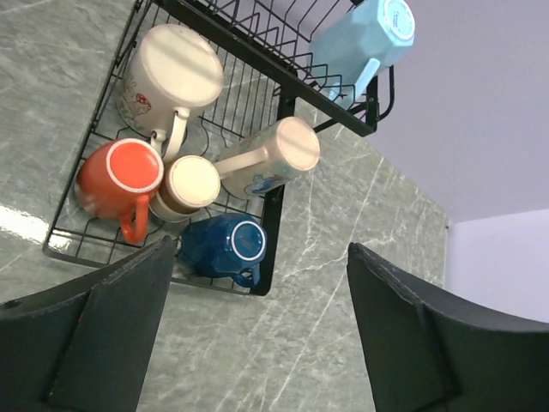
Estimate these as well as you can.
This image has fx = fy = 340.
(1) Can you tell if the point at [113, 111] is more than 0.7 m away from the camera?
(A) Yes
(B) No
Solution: (B) No
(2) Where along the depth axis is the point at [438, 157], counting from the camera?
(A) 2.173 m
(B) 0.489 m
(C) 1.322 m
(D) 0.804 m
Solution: (D) 0.804 m
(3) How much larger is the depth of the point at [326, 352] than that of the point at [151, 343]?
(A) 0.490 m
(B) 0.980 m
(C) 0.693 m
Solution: (A) 0.490 m
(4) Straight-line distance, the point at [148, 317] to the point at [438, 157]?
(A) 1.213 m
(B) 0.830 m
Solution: (B) 0.830 m
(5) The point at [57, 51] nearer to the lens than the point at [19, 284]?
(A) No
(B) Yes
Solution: (A) No
